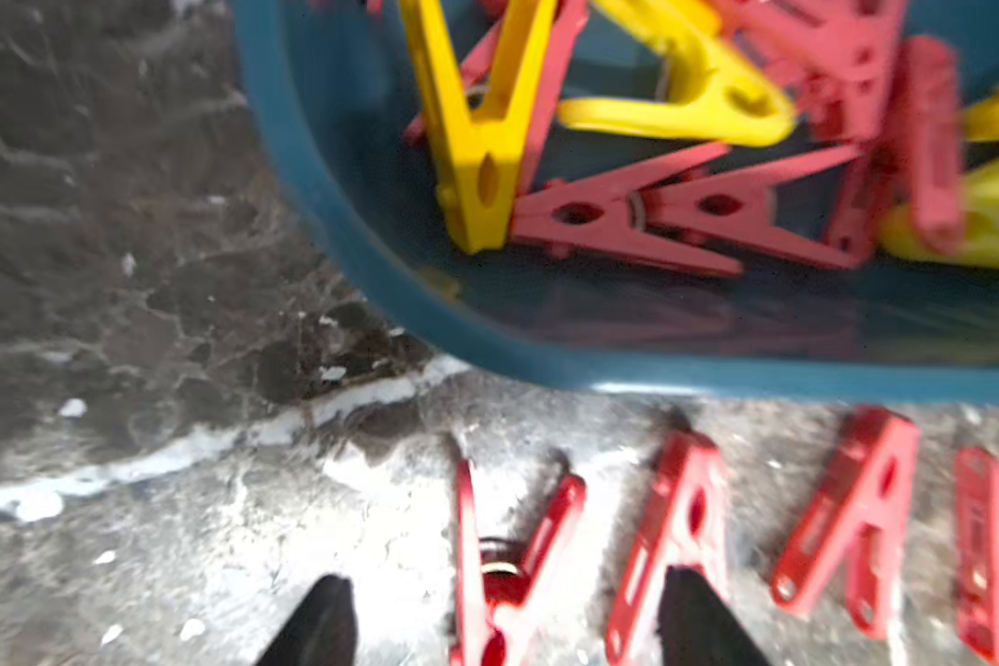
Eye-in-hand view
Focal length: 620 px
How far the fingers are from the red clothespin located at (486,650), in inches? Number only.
2.5
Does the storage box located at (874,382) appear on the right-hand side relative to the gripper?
Yes
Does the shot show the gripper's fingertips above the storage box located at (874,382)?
No
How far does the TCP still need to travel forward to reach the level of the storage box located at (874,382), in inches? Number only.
0.5
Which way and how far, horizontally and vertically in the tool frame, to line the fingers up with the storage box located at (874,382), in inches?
right: 2.2, then up: 1.1
